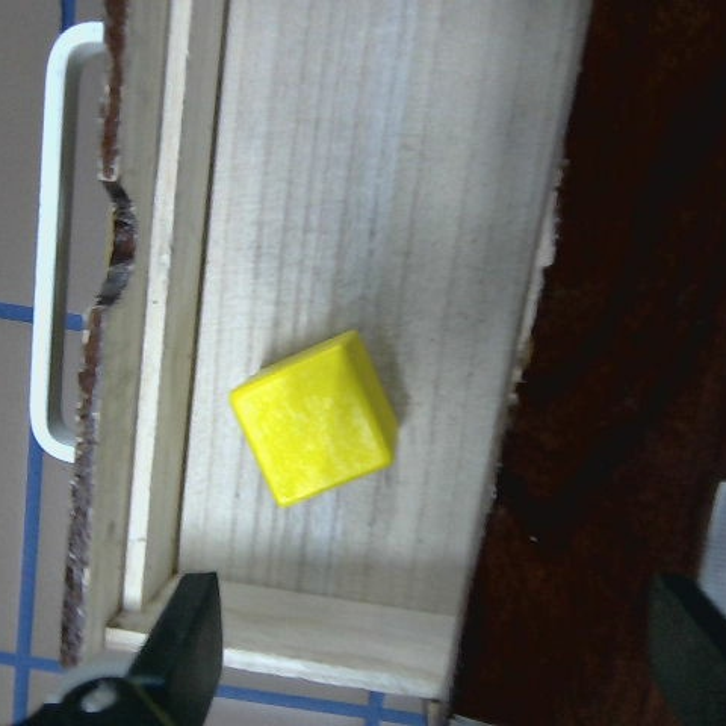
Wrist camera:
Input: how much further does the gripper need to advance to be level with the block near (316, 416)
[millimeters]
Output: Around 102 mm
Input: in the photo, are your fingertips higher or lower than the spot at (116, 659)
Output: Higher
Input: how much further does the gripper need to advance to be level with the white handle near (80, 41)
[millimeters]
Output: Around 120 mm
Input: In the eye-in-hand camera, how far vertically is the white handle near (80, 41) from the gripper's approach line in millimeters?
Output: Up 131 mm
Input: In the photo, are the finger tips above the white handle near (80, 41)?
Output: No
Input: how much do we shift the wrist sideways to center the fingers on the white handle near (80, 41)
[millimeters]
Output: Left 118 mm
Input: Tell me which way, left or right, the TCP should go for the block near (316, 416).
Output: Left
